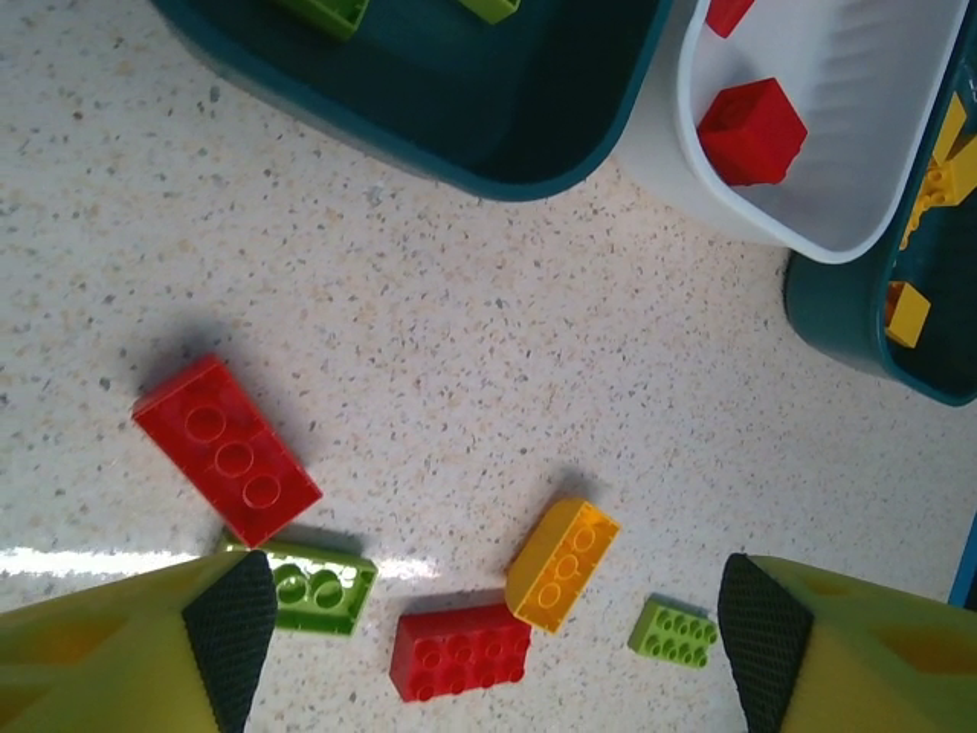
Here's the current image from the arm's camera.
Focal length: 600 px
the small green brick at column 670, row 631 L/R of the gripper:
right
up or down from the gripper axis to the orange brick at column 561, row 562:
down
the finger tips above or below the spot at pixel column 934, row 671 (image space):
above
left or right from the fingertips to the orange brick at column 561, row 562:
right
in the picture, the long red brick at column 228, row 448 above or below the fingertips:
above
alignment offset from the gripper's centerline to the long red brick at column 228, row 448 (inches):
left: 3.6, down: 1.8
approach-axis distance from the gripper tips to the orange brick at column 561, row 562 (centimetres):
14.7
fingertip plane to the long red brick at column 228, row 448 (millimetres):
99
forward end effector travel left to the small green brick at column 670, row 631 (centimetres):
18.1
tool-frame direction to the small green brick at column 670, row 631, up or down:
down
